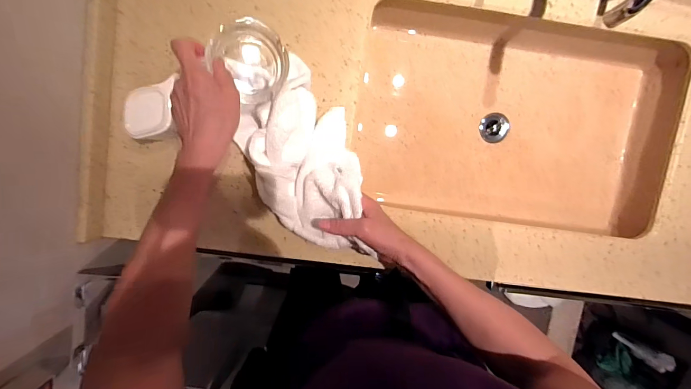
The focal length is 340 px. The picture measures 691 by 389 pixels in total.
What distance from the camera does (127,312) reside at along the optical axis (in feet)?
1.015

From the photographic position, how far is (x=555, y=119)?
27.70 inches

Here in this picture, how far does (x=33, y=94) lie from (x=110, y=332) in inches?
14.41

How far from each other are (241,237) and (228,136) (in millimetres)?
240

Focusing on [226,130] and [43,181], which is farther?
[43,181]

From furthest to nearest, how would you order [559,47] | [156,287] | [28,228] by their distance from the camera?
[559,47] > [28,228] > [156,287]

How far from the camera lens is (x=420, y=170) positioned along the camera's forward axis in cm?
69.9

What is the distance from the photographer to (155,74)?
0.541 m

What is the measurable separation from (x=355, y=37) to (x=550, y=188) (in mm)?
512

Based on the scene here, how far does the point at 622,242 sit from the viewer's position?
24.47 inches

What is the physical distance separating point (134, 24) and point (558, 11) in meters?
0.694

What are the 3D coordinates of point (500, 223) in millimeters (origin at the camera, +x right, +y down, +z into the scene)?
(279, 53, 608)

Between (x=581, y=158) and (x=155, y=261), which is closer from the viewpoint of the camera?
(x=155, y=261)

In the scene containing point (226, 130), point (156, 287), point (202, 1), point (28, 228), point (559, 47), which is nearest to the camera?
point (156, 287)

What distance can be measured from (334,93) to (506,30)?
0.364 metres

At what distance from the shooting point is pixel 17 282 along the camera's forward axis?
456 mm

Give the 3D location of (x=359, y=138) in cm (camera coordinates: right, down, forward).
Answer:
(2.8, -11.5, 68.5)

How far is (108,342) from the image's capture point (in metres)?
0.295

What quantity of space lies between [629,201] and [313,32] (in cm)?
70.5

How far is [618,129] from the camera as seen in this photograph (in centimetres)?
70.9

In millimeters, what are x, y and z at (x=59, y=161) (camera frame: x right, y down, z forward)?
(-424, -49, 498)

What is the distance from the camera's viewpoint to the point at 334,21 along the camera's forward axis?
1.809 ft

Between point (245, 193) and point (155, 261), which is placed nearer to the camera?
point (155, 261)
